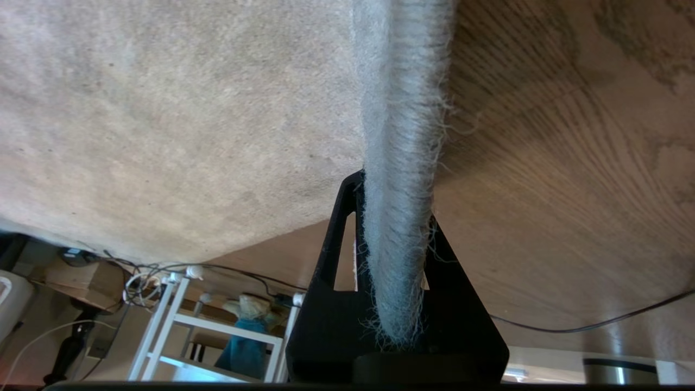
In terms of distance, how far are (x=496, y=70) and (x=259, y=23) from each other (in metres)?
0.162

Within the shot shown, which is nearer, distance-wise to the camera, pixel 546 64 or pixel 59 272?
pixel 546 64

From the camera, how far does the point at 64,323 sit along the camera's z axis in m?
1.607

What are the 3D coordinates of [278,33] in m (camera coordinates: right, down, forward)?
(-0.047, -0.113, 0.243)

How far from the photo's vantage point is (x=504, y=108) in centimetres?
26.9

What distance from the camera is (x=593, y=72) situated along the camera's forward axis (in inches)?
8.96

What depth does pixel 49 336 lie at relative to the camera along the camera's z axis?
1.571 metres

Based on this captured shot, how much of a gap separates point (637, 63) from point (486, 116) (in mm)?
94

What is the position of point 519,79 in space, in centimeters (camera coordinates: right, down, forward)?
(11.8, -8.3, 24.3)

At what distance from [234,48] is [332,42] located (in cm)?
7.6

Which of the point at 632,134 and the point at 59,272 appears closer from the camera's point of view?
the point at 632,134

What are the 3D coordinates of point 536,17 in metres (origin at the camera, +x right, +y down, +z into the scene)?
(0.108, -0.105, 0.204)

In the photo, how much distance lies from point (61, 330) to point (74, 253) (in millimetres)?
620

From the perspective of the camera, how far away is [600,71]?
0.740 ft

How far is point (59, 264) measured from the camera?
4.075 feet

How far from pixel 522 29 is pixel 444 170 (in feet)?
0.546

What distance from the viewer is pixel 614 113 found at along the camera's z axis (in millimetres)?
254

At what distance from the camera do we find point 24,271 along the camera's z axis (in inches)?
47.56

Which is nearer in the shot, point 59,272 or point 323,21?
point 323,21

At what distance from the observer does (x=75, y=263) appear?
125.0 cm

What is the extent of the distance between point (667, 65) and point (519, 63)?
83 millimetres
